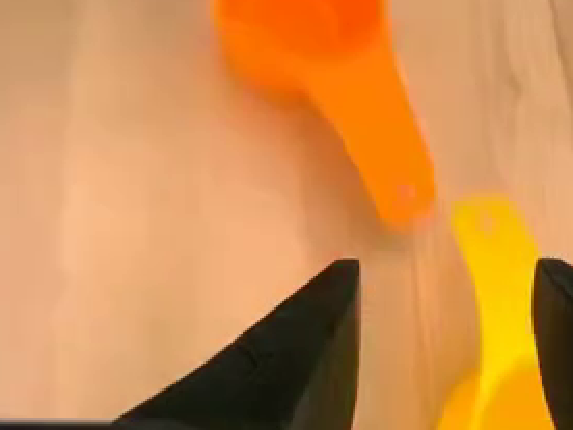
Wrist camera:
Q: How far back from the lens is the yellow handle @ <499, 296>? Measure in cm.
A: 24.4 cm.
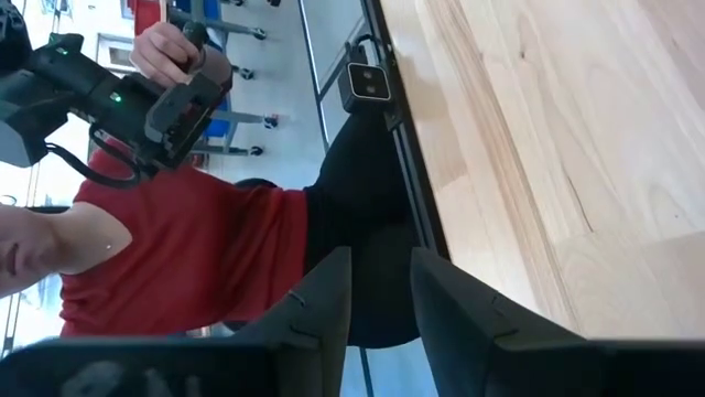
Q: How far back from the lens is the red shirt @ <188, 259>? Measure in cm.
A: 56.2 cm.
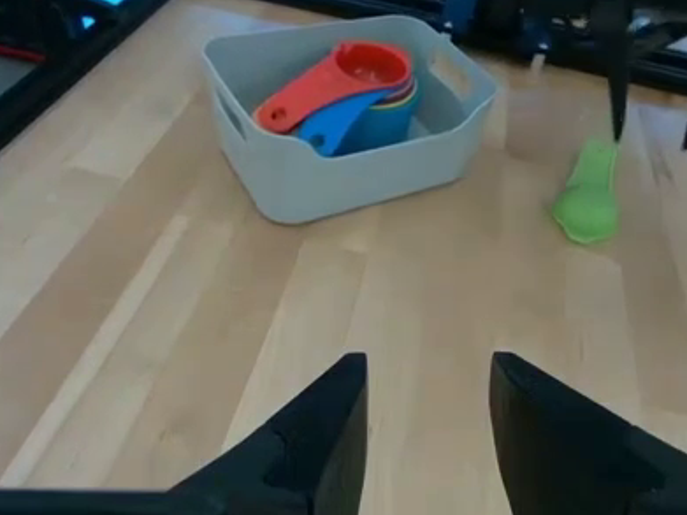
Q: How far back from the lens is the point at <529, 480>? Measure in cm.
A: 8.2 cm.
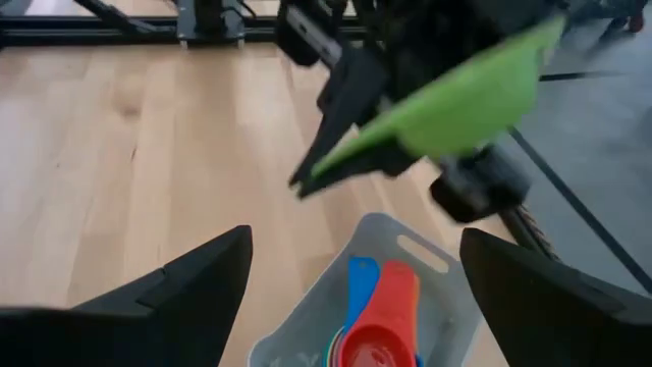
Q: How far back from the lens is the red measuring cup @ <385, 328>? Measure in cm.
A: 27.9 cm.
